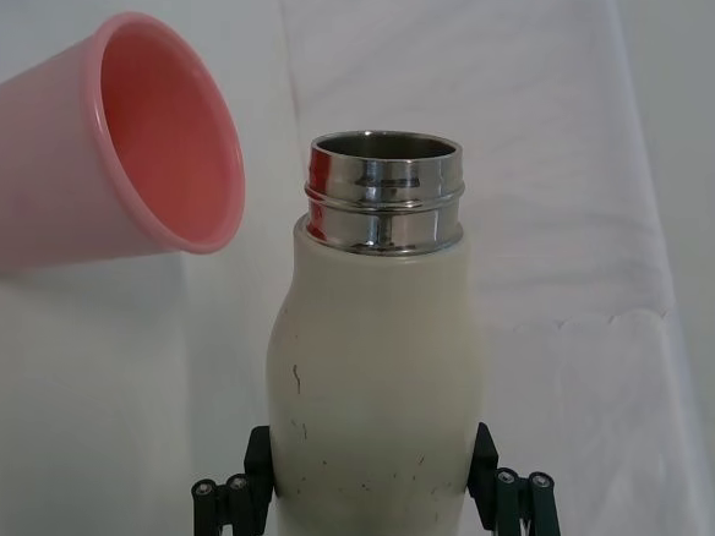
> Can you see whether pixel column 214, row 375 or the cup lid at column 103, row 143 is farther from the camera?
Options: the cup lid at column 103, row 143 | pixel column 214, row 375
pixel column 214, row 375
> Could you work out the distance between pixel column 318, row 323 and pixel column 86, row 361?
Options: 318 mm | 78 mm | 124 mm | 199 mm
124 mm
> Check if pixel column 411, row 105 is closer to camera than the thermos at column 377, row 364.
Options: Yes | No
No
> What distance is pixel column 86, row 361 from the camera at?
Options: 192 mm | 107 mm | 60 mm | 33 mm
192 mm
